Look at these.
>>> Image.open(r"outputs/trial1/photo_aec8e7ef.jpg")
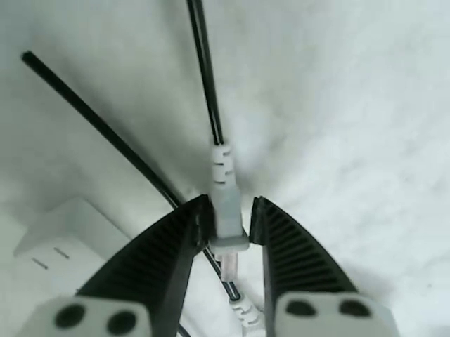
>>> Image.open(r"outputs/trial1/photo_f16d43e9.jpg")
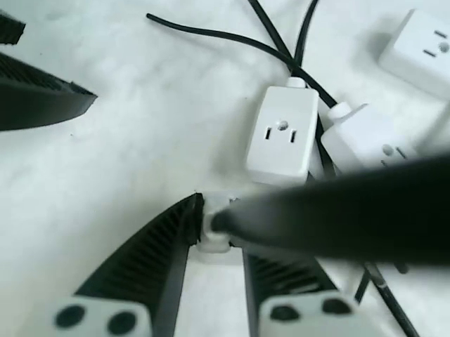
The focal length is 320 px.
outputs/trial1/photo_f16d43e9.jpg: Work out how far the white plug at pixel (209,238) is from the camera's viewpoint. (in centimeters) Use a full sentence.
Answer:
The distance from the camera to the white plug at pixel (209,238) is 12.5 centimetres.
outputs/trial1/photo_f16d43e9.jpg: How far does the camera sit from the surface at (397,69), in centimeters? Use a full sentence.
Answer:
From the lens, the surface at (397,69) is about 17.7 centimetres away.
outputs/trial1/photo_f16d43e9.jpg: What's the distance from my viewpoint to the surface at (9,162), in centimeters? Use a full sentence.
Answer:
The surface at (9,162) appears at a camera distance of 17.1 centimetres.
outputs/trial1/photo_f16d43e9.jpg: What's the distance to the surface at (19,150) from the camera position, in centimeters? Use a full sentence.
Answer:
From the look of it, the surface at (19,150) is 17.3 centimetres from the camera.
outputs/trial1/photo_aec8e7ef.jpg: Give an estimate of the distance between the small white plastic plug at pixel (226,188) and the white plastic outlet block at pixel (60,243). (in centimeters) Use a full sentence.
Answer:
A string stretched from the small white plastic plug at pixel (226,188) to the white plastic outlet block at pixel (60,243) would measure 7.1 centimetres.
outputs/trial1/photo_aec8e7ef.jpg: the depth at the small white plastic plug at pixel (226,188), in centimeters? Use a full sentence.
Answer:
The depth at the small white plastic plug at pixel (226,188) is 12.0 centimetres.
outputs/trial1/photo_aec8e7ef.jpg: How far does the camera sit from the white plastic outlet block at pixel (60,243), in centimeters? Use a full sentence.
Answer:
The depth of the white plastic outlet block at pixel (60,243) is 12.8 centimetres.
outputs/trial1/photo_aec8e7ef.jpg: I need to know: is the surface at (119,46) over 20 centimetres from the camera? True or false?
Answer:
False
